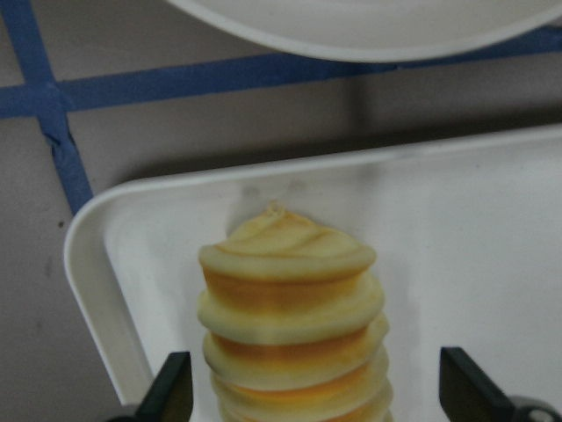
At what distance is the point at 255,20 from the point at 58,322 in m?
0.148

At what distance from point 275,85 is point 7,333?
15.6 centimetres

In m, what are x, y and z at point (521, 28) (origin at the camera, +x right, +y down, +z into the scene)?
(0.058, -0.045, 0.099)

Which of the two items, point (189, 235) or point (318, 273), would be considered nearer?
point (318, 273)

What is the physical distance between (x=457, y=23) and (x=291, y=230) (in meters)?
0.073

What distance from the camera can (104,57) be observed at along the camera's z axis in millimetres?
129

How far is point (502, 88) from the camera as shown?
0.132 m

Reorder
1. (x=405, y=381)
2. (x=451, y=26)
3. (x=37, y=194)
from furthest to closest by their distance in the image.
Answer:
(x=405, y=381) → (x=37, y=194) → (x=451, y=26)

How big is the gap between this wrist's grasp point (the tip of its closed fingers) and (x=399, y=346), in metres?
0.040

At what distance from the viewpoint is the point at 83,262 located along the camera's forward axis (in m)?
0.150

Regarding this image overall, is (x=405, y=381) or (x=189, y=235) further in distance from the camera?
(x=405, y=381)

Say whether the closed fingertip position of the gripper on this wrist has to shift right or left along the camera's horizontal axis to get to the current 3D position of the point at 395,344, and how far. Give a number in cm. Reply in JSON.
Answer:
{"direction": "right", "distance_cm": 3.6}

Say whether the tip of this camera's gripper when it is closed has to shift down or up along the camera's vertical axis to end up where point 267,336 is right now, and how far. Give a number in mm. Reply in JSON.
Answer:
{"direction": "up", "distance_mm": 21}

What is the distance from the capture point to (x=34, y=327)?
175 millimetres

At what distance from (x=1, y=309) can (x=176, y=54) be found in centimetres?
13.1

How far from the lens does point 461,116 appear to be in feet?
0.447

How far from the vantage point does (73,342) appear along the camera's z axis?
178 millimetres

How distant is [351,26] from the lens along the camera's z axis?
0.358 ft

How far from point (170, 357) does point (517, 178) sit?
135 millimetres

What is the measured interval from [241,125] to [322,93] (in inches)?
1.13

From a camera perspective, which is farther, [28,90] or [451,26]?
[28,90]

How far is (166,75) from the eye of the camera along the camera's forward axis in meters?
0.132

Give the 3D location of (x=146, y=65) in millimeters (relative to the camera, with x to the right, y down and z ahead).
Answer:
(-43, -47, 130)

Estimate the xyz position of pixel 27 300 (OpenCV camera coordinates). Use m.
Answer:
(-0.106, 0.036, 0.169)

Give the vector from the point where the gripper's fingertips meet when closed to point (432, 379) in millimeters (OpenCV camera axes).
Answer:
(55, 16, 21)

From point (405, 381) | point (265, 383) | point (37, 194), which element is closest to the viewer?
point (265, 383)

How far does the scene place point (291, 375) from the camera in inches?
4.88
